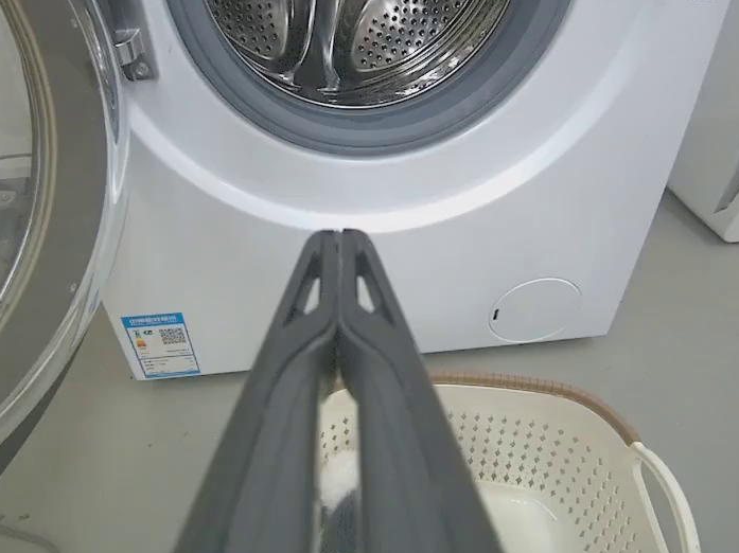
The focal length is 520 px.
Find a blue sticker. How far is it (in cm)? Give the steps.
Location: (158, 332)
Edge pixels: (133, 353), (189, 337)
Span in pixels = √((189 − 133)² + (353 − 337)²) = 58 px
Real span ≈ 7.2 cm
Depth = focal length × real span / span in pixels = 520 × 7.2 / 58 = 64.6 cm
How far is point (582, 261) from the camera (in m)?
0.587
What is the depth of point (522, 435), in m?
0.499
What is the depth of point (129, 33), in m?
0.416
